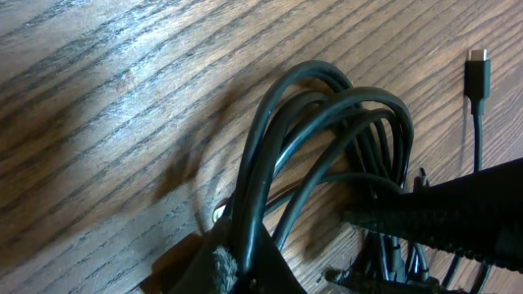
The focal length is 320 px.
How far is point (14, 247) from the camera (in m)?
0.088
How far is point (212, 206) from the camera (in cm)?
11.9
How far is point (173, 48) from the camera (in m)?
0.104
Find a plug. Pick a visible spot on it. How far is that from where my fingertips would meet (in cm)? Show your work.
Where the fingertips would meet: pixel (241, 234), depth ~ 9.5 cm
Plug: pixel (478, 62), depth ~ 19.4 cm
Ahead = object depth - fingertip depth = 19.4 - 9.5 = 9.9 cm
Right of the fingertips ~ 14.4 cm
Down from the fingertips ~ -7.0 cm
Straight-line distance = sqrt(ahead**2 + right**2 + down**2) = sqrt(9.9**2 + 14.4**2 + (-7.0)**2) = 18.8 cm
